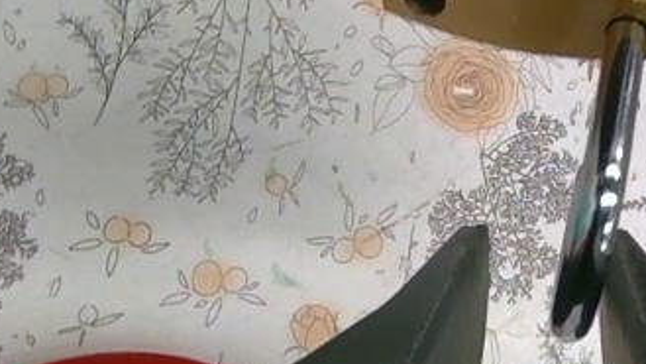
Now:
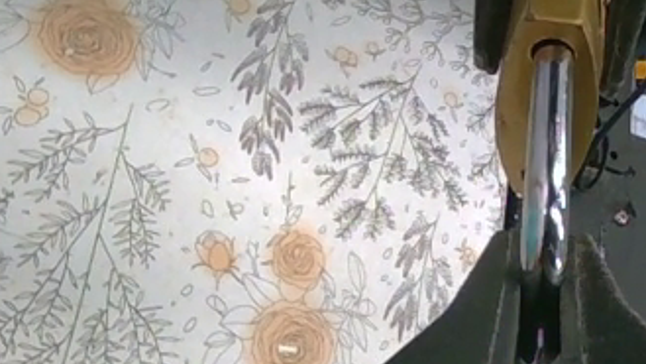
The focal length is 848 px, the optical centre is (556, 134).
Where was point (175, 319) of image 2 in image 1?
[341, 63]
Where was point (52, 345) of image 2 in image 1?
[220, 91]
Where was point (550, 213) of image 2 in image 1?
moved
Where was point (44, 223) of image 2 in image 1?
out of view
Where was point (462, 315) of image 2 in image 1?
on the gripper
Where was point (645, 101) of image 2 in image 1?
out of view
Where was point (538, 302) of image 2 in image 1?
on the gripper
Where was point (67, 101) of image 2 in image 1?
out of view
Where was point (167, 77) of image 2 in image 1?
out of view
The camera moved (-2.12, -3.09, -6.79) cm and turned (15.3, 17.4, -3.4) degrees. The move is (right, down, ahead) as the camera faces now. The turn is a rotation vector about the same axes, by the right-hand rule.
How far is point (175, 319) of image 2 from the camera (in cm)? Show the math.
Match in image 1: (341, 63)
Lens distortion: small
With the camera's turn undone = (341, 63) rotated by (-15.3, -17.4, 3.4) degrees = (26, 276)
Disparity in x = 26 - 175 = -149 px
Pixels from centre = 26 - 556 = -530 px
Depth = (focal length * move right - pixels from centre * move ahead) / disparity = (848 * (-2.12) - (-530) * (-6.79)) / (-149) = (-1797.76 - 3598.7) / (-149) = -5396.46 / (-149) = 36.2 cm
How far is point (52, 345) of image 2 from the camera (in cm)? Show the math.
Match in image 1: (220, 91)
Lens distortion: too large to triangulate
Depth ≈ 33.8 cm
